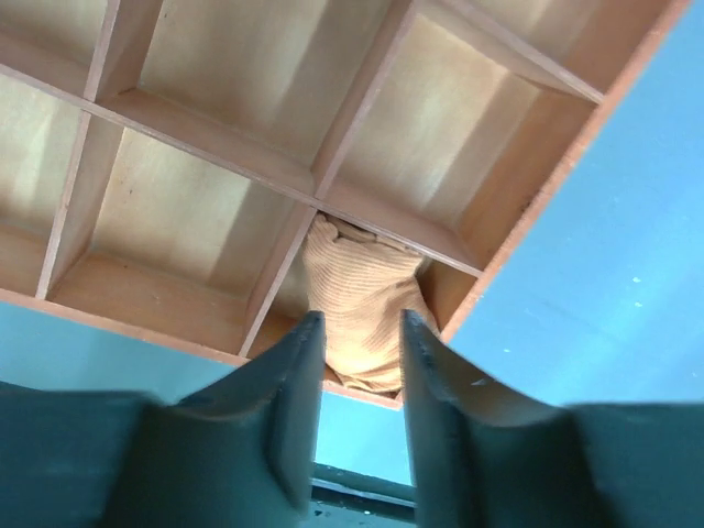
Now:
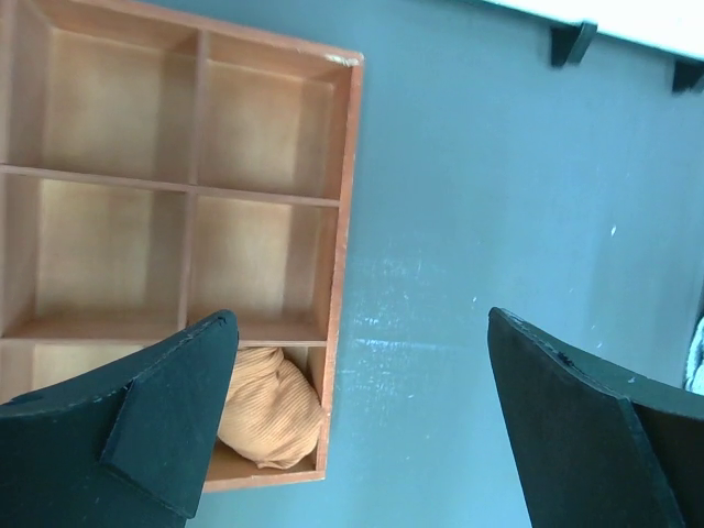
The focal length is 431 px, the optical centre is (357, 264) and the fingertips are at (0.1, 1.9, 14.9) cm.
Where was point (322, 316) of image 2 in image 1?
[486, 237]
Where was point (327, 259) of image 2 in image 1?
[530, 168]
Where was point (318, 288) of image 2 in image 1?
[488, 197]
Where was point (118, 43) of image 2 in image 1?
out of view
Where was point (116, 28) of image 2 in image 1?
out of view
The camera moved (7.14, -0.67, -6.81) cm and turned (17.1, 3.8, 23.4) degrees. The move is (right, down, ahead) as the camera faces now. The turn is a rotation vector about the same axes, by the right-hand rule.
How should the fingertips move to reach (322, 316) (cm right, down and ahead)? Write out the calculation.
Match in image 1: (486, 237)
Lens distortion: small
With the camera's turn undone = (486, 237) rotated by (-17.1, -3.8, -23.4) degrees = (462, 320)
Disparity in x = 462 − 322 = 140 px
Pixels from centre = 462 − 357 = 105 px
Depth = (focal length × move right − pixels from centre × move ahead) / disparity = (431 × 7.14 − 105 × (-6.81)) / 140 = (3077.34 − (-715.05)) / 140 = 3792.39 / 140 = 27.1 cm
Right of the camera = (x − centre x) × depth / focal length = (322 − 357) × 27.1 / 431 = -2.2 cm
Down from the camera = (y − centre y) × depth / focal length = (316 − 264) × 27.1 / 431 = 3.3 cm
Offset = (right, down, depth) − fingertips = (-2.2, 3.3, 27.1) − (0.1, 1.9, 14.9) = (-2.3, 1.4, 12.2) cm
Between the fingers? no
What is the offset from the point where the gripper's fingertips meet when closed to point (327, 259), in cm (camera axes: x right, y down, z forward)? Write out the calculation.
Match in image 1: (530, 168)
Lens distortion: small
With the camera's turn undone = (530, 168) rotated by (-17.1, -3.8, -23.4) degrees = (468, 244)
Disparity in x = 468 − 327 = 141 px
Pixels from centre = 468 − 357 = 111 px
Depth = (focal length × move right − pixels from centre × move ahead) / disparity = (431 × 7.14 − 111 × (-6.81)) / 141 = (3077.34 − (-755.91)) / 141 = 3833.25 / 141 = 27.2 cm
Right of the camera = (x − centre x) × depth / focal length = (327 − 357) × 27.2 / 431 = -1.9 cm
Down from the camera = (y − centre y) × depth / focal length = (259 − 264) × 27.2 / 431 = -0.3 cm
Offset = (right, down, depth) − fingertips = (-1.9, -0.3, 27.2) − (0.1, 1.9, 14.9) = (-2.0, -2.2, 12.3) cm
Between the fingers? no
